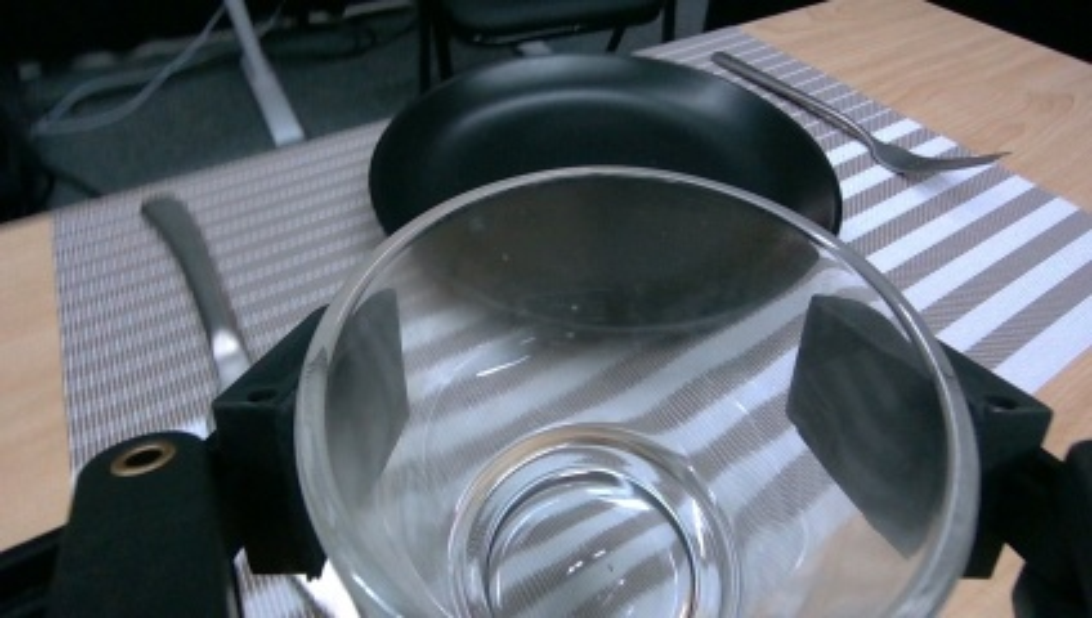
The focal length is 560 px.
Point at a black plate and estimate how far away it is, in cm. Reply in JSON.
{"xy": [547, 112], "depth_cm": 30.7}
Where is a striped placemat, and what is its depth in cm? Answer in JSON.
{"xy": [977, 240], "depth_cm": 26.8}
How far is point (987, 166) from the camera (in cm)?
30.8
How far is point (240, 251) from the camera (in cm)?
25.0
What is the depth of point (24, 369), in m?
0.21
